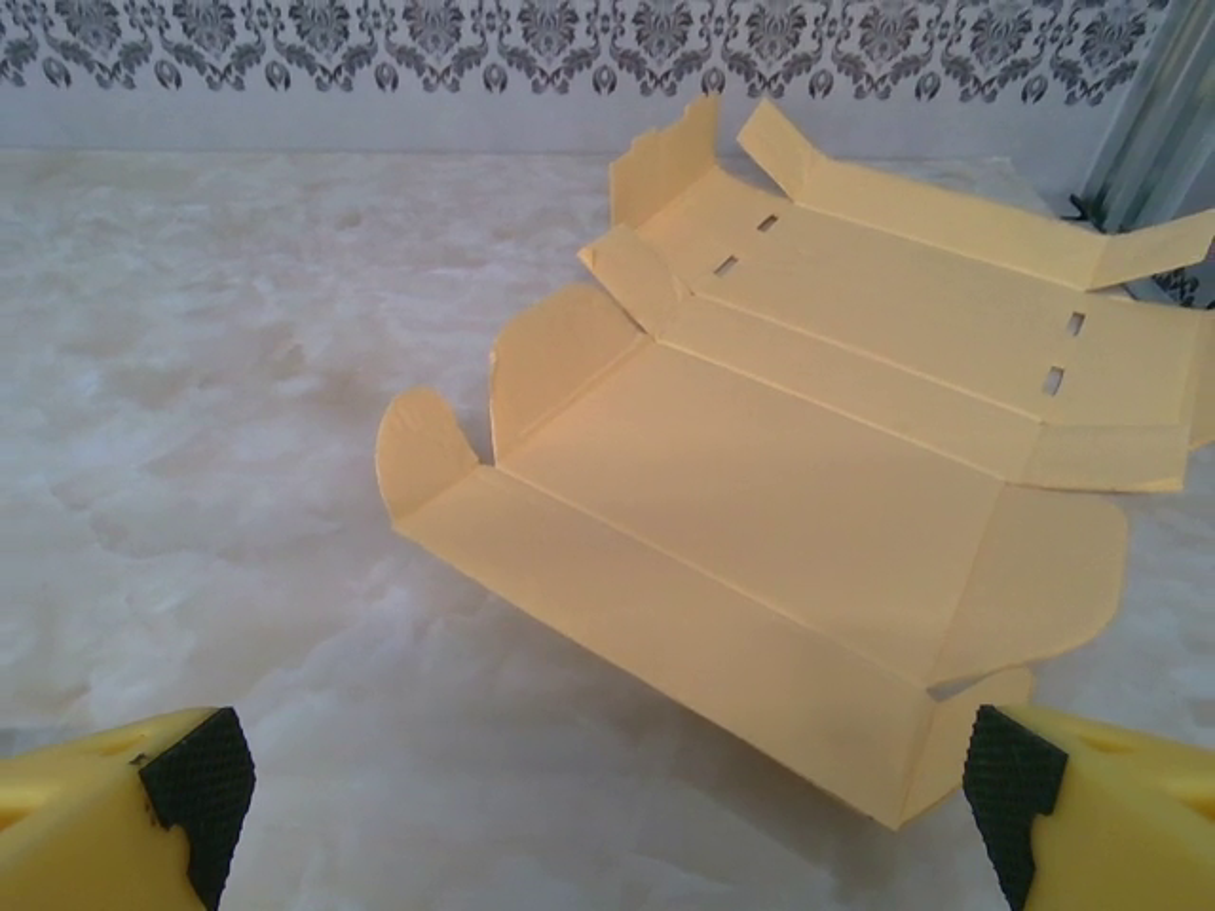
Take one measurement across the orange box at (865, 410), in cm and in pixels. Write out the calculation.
Real span ≈ 22.0 cm
Edges: (587, 245), (1124, 564)
Span in the image = √((1124 - 587)² + (564 - 245)²) = 625 px
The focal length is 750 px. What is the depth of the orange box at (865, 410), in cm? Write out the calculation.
Depth = focal length × real span / span in the image = 750 × 22.0 / 625 = 26.4 cm
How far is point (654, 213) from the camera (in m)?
0.36
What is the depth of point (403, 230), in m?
0.37
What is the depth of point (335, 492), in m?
0.24
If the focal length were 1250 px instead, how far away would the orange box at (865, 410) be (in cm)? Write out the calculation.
Depth = focal length × real span / span in the image = 1250 × 22.0 / 625 = 44.0 cm
